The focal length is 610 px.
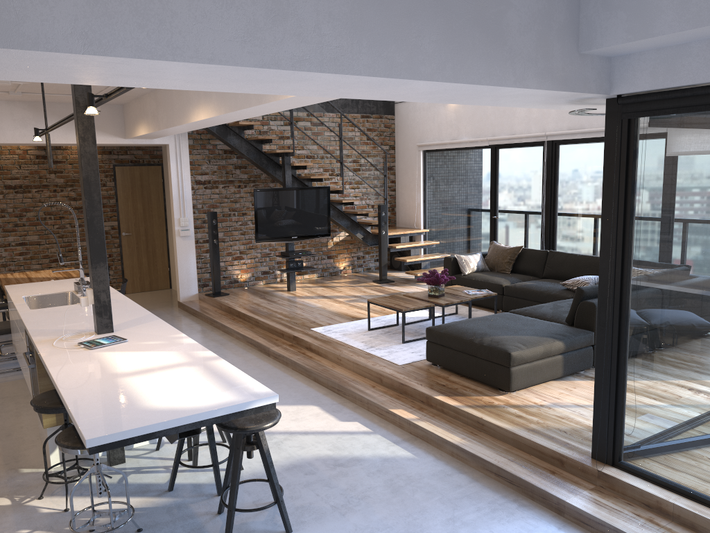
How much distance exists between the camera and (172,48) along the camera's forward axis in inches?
76.0

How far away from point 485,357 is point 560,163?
4.14 m

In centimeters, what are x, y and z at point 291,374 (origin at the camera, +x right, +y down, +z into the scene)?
(-61, 95, 592)

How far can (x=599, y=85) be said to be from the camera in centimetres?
308

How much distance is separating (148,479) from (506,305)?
465 cm

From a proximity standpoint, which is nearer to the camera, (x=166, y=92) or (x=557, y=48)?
(x=557, y=48)

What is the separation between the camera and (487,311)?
741 centimetres

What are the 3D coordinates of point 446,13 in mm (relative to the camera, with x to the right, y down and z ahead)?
(374, -1066, 2501)

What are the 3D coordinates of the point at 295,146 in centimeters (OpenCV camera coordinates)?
(-93, -203, 968)

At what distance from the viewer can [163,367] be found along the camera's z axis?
3.24m

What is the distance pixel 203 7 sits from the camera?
197 cm

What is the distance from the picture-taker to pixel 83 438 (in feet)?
7.86

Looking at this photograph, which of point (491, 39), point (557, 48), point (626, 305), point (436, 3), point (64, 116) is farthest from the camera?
point (64, 116)

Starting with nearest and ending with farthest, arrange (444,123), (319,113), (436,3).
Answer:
1. (436,3)
2. (319,113)
3. (444,123)

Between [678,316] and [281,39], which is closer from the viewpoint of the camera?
[281,39]

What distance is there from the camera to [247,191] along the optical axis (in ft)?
30.6

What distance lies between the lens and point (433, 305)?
247 inches

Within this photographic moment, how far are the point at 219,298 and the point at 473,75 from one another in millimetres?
6587

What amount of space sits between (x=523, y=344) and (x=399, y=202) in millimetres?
6338

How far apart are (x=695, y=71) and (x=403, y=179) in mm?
7937

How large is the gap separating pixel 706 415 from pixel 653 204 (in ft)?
3.58

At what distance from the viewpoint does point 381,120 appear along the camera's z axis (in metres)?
10.5

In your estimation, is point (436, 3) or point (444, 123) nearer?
point (436, 3)
